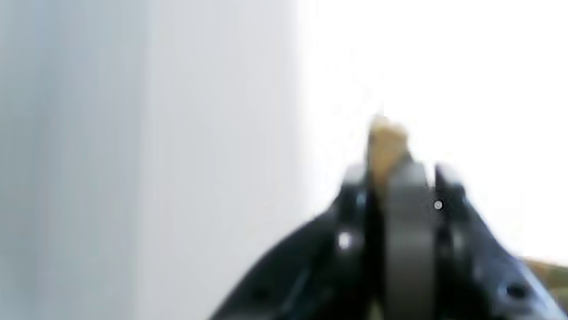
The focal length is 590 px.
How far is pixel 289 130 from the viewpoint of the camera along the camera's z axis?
430 mm

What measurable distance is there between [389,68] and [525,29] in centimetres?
11.8

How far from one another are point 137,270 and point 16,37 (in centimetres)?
22.1

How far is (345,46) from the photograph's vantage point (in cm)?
46.7

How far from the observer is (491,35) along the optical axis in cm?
46.1

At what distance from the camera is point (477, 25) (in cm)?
46.8

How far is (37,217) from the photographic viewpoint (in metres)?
0.410

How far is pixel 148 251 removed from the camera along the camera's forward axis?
38.8cm

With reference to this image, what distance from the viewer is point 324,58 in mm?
462

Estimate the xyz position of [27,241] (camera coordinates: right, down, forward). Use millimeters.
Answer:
(-156, 53, 401)

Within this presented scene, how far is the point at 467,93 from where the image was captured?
1.419 ft

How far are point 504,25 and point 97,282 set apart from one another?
35.2 cm

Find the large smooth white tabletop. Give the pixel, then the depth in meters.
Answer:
(15,165), 0.433 meters

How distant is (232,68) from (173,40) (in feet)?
0.172

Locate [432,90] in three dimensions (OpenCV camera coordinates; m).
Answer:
(0.111, -0.051, 0.436)
